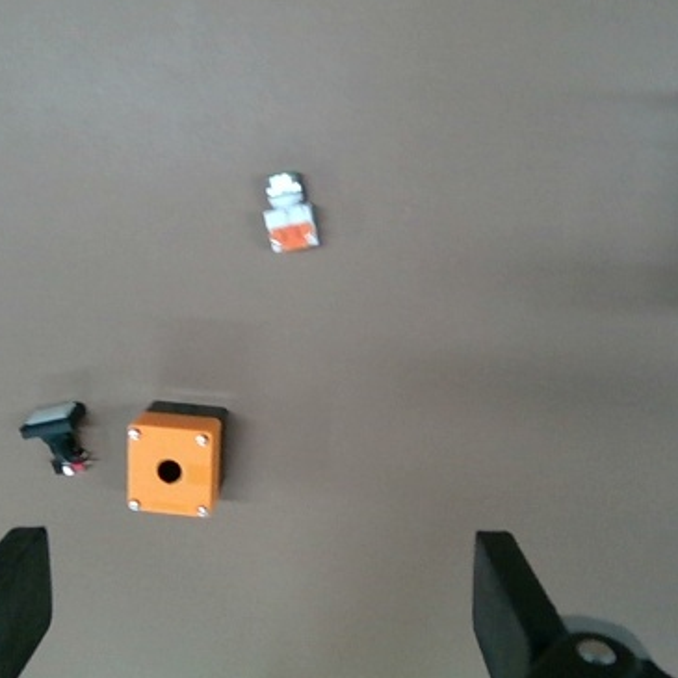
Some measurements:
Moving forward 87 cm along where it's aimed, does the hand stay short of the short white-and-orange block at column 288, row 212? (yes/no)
no
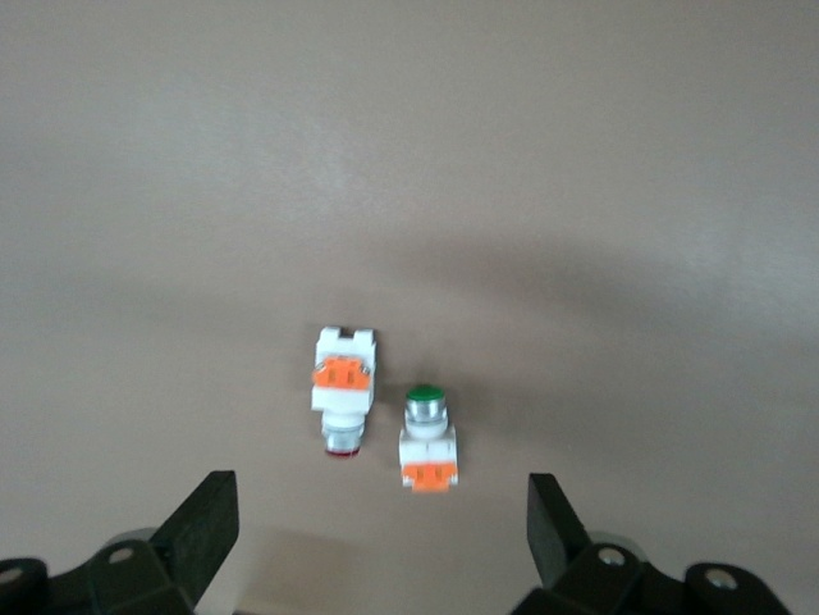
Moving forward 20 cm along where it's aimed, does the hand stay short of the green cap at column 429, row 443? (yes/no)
no
